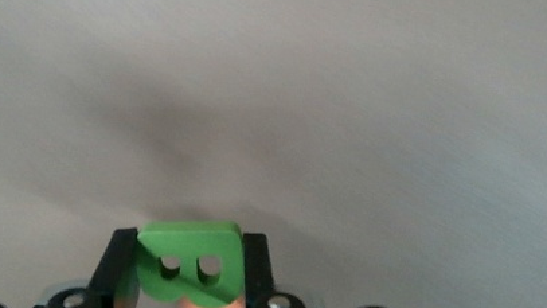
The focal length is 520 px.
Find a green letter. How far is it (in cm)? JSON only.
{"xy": [187, 262], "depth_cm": 15.1}
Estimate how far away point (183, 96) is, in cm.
18.4
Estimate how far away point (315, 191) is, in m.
0.188
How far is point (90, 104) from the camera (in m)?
0.184
